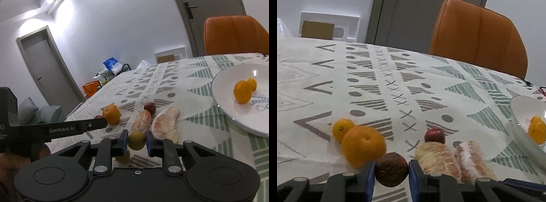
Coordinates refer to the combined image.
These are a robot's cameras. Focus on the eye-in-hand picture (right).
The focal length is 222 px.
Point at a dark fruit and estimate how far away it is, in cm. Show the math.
Location: (391, 169)
Opposite edges: (378, 182), (404, 157)
Span in the image = √((404 − 378)² + (182 − 157)²) = 36 px
Actual span ≈ 2.3 cm
Depth = focal length × actual span / span in the image = 222 × 2.3 / 36 = 14.2 cm
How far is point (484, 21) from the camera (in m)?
0.776
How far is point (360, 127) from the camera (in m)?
0.205
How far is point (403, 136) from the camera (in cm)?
25.8
